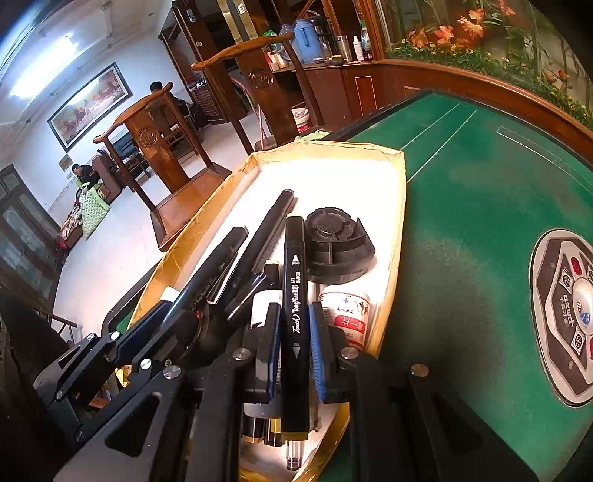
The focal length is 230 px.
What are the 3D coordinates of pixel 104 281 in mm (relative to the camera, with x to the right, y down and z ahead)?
(-1928, 325, 1686)

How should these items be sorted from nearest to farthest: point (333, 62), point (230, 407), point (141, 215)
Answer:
point (230, 407)
point (333, 62)
point (141, 215)

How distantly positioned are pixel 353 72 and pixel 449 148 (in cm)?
117.8

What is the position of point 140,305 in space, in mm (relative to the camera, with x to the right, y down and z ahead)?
(-149, 54, 178)

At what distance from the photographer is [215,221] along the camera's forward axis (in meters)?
0.24

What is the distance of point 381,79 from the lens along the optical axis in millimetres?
1000

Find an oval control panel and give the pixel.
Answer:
[567,315]

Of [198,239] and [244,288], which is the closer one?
[244,288]

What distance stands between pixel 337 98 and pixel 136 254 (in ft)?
6.82

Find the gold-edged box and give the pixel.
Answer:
(398, 207)

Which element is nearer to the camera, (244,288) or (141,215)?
(244,288)

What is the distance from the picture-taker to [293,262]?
13.9 centimetres

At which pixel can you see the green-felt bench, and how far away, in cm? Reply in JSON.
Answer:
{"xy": [481, 207], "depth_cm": 17.8}

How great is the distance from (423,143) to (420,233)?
7.06 inches

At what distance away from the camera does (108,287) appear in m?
1.60

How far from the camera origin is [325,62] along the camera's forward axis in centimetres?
108.2

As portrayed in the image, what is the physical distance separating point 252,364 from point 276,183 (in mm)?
215

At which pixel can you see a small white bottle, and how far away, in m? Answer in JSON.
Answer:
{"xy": [346, 315], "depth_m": 0.124}

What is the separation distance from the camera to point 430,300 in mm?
147

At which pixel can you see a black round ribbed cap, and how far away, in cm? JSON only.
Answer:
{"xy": [337, 246], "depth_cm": 16.0}

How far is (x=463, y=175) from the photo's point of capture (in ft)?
0.69

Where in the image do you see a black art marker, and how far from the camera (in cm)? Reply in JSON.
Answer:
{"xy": [295, 307], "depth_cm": 12.3}

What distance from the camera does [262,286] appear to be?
0.520ft
